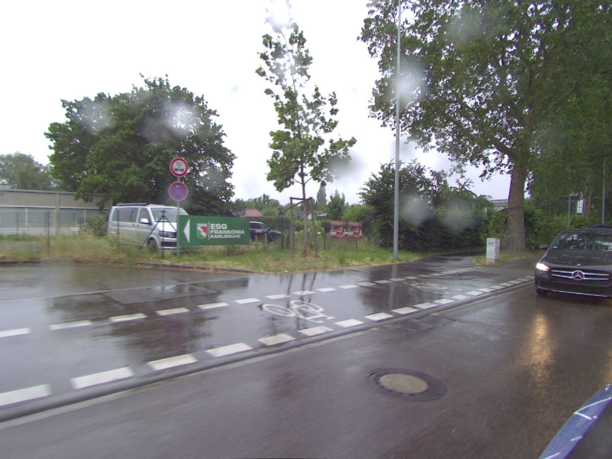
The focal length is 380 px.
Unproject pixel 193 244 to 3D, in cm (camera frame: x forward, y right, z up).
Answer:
(1262, -380, -48)

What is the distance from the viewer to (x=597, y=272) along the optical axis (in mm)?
8013

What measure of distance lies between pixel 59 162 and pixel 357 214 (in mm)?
37116

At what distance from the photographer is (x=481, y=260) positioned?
1685cm

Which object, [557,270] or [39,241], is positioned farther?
[39,241]

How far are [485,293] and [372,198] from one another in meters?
12.7

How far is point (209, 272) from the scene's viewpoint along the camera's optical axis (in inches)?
405

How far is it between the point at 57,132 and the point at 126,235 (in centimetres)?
3859

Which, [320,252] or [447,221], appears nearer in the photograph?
[320,252]

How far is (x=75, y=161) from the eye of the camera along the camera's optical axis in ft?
141

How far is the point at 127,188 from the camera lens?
106 feet

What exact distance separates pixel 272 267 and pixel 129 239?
522 cm

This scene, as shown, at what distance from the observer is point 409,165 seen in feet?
66.5

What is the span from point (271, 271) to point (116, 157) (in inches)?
1131

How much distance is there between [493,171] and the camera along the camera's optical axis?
56.6ft

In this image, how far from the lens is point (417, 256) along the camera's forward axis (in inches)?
708

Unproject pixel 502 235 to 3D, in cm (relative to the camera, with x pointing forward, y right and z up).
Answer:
(1995, 991, -29)

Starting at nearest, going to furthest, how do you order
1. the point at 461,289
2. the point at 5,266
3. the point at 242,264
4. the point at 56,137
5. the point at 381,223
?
the point at 461,289
the point at 242,264
the point at 5,266
the point at 381,223
the point at 56,137

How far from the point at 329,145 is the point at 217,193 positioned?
26.5 meters

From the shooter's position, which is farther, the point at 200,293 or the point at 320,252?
the point at 320,252

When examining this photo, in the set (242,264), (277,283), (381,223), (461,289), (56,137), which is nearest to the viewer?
(277,283)

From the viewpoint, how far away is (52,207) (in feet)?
111

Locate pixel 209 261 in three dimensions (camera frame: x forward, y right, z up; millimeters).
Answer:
(11372, -2952, -918)
